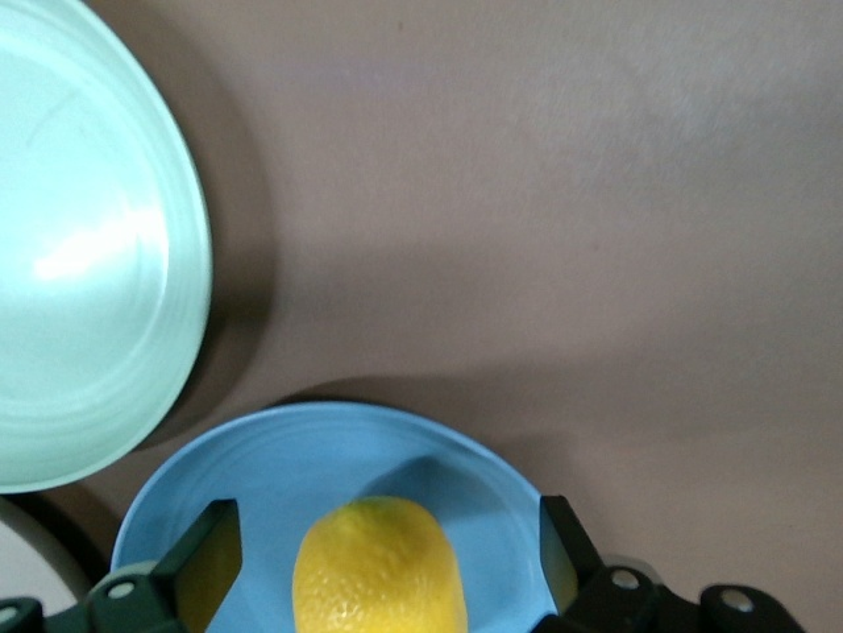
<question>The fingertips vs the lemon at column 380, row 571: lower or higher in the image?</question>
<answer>The fingertips are higher in the image.</answer>
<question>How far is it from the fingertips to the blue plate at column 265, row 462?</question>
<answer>Distance is 6.9 cm.</answer>
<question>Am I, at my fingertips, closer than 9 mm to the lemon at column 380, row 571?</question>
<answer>no</answer>
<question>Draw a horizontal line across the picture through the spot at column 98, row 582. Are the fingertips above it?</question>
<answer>Yes.</answer>
